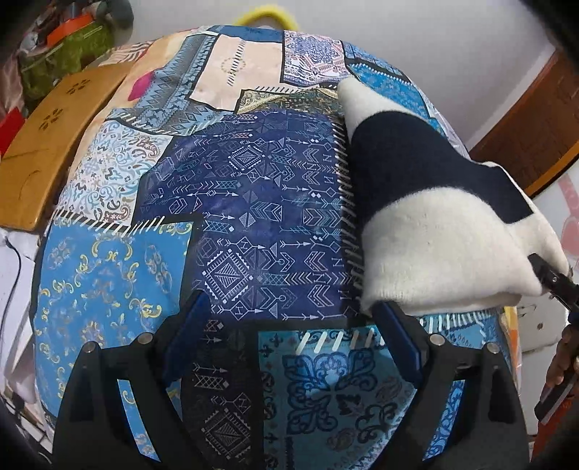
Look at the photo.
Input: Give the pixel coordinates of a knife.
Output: I can't tell, because I don't see any knife.
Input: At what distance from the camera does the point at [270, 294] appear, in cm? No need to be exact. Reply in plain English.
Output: By my estimate, the point at [270, 294] is 14 cm from the camera.
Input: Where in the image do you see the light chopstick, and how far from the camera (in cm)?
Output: I can't answer that: there isn't a light chopstick in the photo.
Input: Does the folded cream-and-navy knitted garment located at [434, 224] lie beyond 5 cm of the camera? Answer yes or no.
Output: Yes
